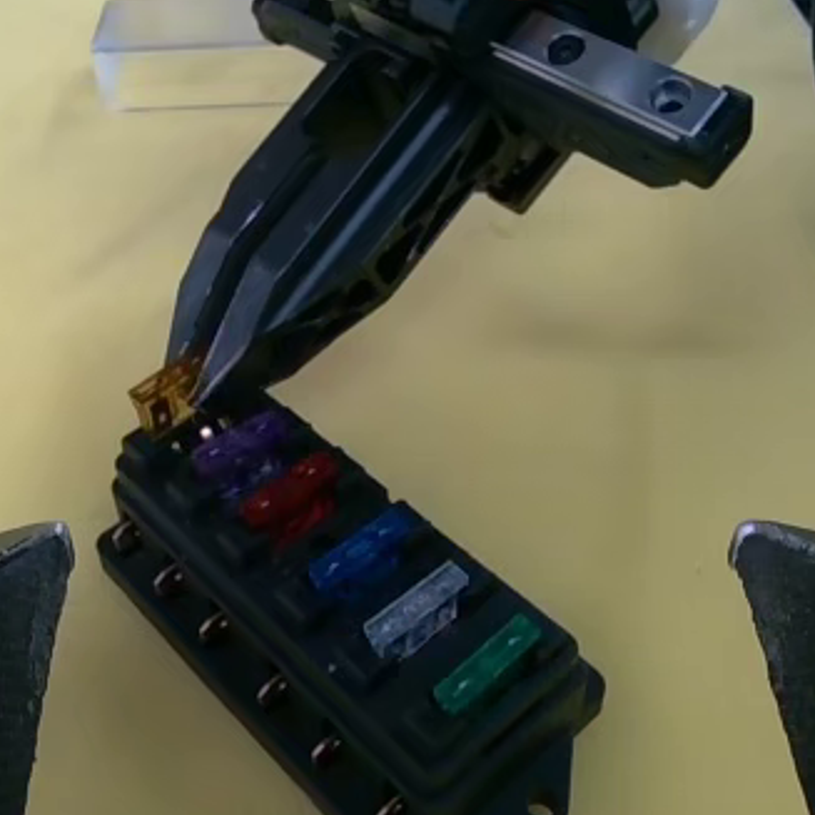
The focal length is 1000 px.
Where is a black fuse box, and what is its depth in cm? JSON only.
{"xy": [434, 753], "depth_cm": 15.6}
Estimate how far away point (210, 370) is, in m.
0.194
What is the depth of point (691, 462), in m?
0.221
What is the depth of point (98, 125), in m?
0.340
